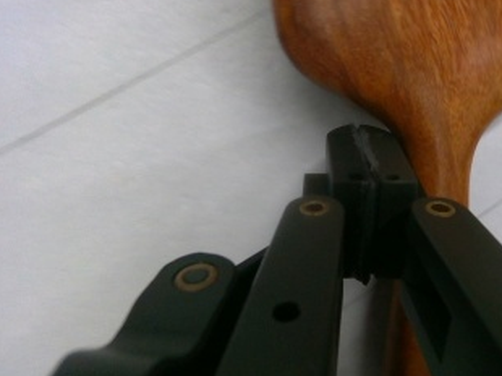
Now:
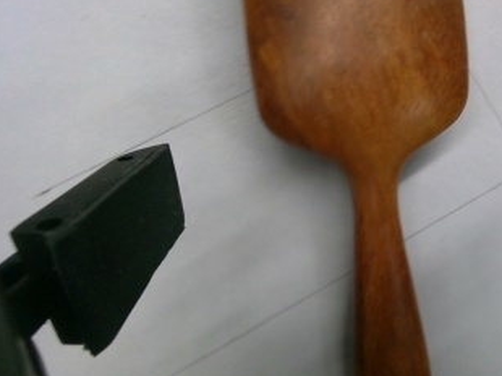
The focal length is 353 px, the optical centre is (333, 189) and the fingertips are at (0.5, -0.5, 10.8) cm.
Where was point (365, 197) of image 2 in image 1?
[431, 175]
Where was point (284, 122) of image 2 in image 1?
[319, 49]
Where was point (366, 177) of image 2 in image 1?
[437, 146]
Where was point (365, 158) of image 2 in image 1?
[439, 116]
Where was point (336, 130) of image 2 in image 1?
[403, 68]
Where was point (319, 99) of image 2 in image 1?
[383, 15]
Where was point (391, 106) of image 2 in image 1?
[488, 38]
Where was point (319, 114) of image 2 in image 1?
[380, 39]
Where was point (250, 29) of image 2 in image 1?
out of view
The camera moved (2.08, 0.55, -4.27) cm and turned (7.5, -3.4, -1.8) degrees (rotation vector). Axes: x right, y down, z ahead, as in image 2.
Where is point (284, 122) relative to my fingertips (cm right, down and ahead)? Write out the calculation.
Same point in image 1: (319, 49)
Lens distortion: small
Corrected for the turn = (319, 49) rotated by (-7.5, 3.4, 1.8) degrees = (344, 100)
Shift in x = 344 - 284 = 60 px
Pixels from centre = 344 - 333 = 11 px
Depth = (focal length × move right - pixels from centre × move ahead) / shift = (353 × 2.08 - 11 × (-4.27)) / 60 = (734.24 - (-46.97)) / 60 = 781.21 / 60 = 13.0 cm
Right of the camera = (x - centre x) × depth / focal length = (284 - 333) × 13.0 / 353 = -1.8 cm
Down from the camera = (y - centre y) × depth / focal length = (122 - 189) × 13.0 / 353 = -2.5 cm
Offset = (right, down, depth) - fingertips = (-1.8, -2.5, 13.0) - (0.5, -0.5, 10.8) = (-2.3, -2.0, 2.2) cm
Would the fingertips close on that exact spot? no
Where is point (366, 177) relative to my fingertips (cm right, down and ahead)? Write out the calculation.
Same point in image 1: (437, 146)
Lens distortion: small
Corrected for the turn = (437, 146) rotated by (-7.5, 3.4, 1.8) degrees = (460, 196)
Shift in x = 460 - 366 = 94 px
Pixels from centre = 460 - 333 = 127 px
Depth = (focal length × move right - pixels from centre × move ahead) / shift = (353 × 2.08 - 127 × (-4.27)) / 94 = (734.24 - (-542.29)) / 94 = 1276.53 / 94 = 13.6 cm
Right of the camera = (x - centre x) × depth / focal length = (366 - 333) × 13.6 / 353 = 1.3 cm
Down from the camera = (y - centre y) × depth / focal length = (177 - 189) × 13.6 / 353 = -0.5 cm
Offset = (right, down, depth) - fingertips = (1.3, -0.5, 13.6) - (0.5, -0.5, 10.8) = (0.8, 0.0, 2.8) cm
Would the fingertips close on that exact spot? no
